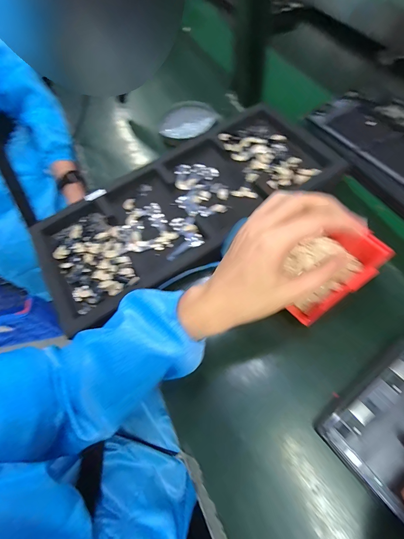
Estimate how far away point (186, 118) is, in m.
0.569
